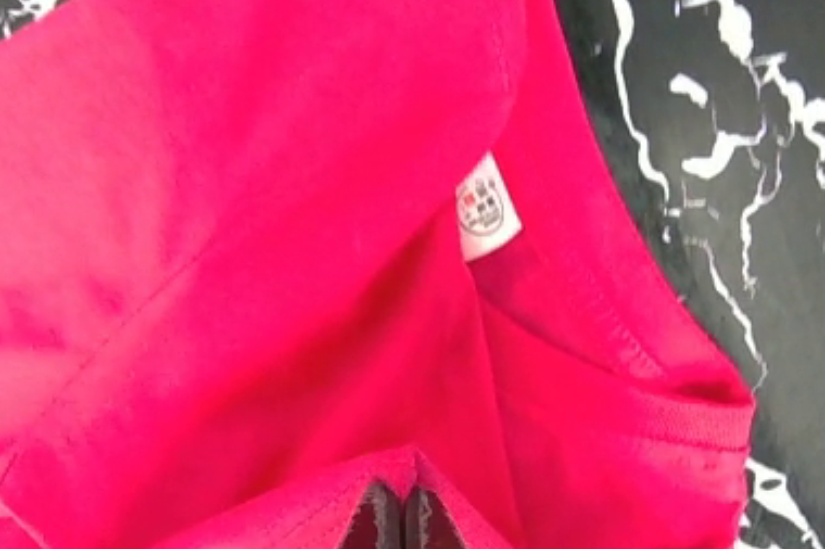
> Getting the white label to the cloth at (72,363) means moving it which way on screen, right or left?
Left.
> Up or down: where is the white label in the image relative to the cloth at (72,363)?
Up.
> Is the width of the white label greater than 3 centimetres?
Nope.
